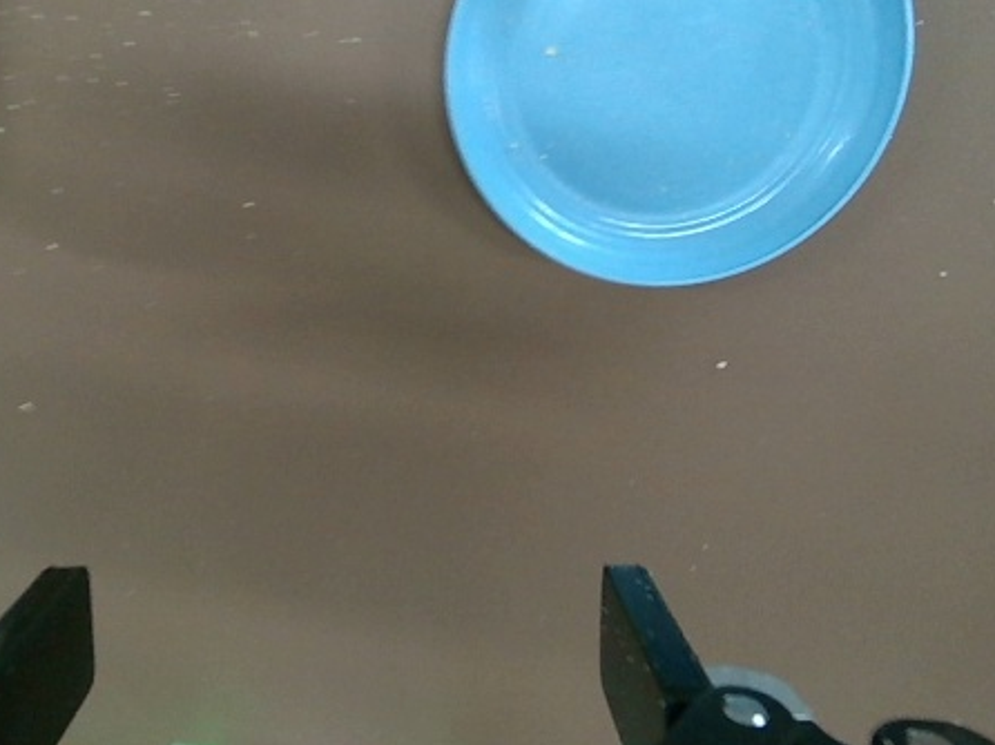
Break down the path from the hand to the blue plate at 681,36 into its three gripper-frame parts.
13.4 centimetres to the right / 14.1 centimetres up / 23.5 centimetres forward
